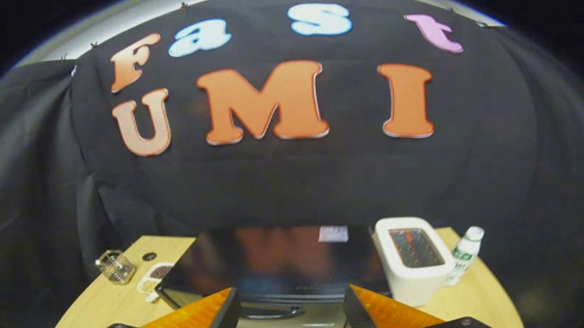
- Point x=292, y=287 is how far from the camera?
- About 0.295 meters.
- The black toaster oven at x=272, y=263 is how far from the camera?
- About 0.361 meters.
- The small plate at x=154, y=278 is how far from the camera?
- About 0.543 meters.
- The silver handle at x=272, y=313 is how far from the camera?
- About 0.270 meters.
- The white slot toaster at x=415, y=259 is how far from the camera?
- About 0.404 meters.
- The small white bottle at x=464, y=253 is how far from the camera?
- About 0.377 meters.
